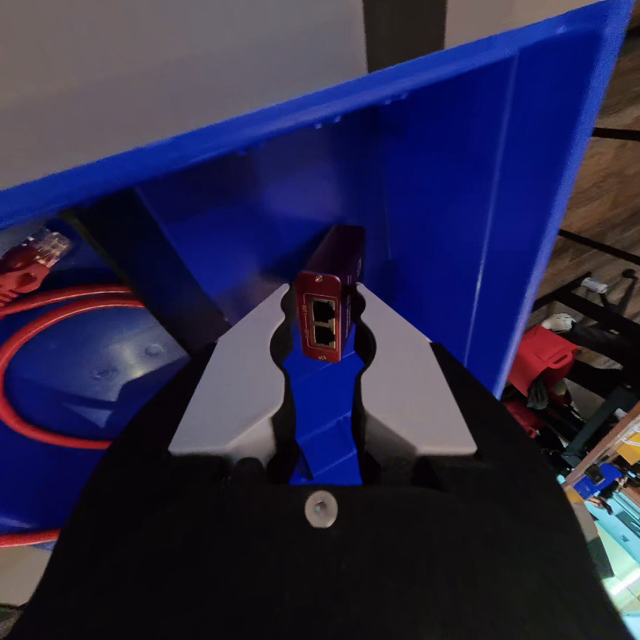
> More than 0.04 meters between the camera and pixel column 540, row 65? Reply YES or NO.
YES
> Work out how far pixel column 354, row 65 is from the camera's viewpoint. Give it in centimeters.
Its depth is about 14 centimeters.
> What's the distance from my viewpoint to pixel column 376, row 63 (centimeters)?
14 centimeters or so.
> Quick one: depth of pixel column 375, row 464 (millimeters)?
Roughly 171 millimeters.
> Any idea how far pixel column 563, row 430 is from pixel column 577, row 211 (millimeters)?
That's roughly 1818 millimeters.
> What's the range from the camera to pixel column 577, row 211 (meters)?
Looks like 1.44 meters.
